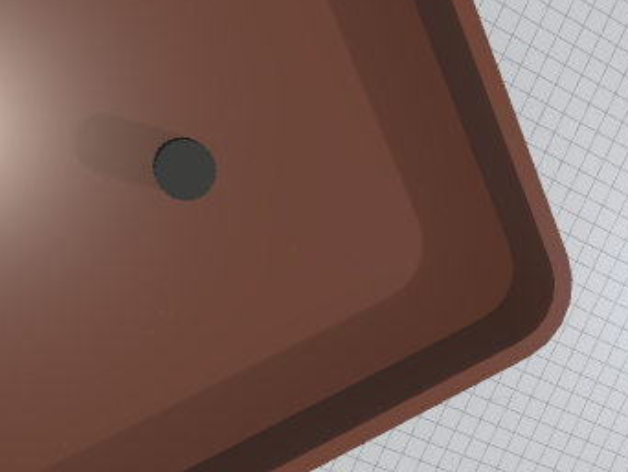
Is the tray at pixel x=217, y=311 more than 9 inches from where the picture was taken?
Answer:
yes
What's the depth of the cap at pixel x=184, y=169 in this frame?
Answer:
12 inches
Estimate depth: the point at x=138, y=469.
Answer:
13 inches
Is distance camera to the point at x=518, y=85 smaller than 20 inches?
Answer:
yes
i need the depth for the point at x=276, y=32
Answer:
13 inches
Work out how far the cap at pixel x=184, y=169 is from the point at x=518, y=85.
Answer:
5 inches
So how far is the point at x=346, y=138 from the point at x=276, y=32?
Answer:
2 inches
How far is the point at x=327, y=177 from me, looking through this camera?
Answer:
13 inches
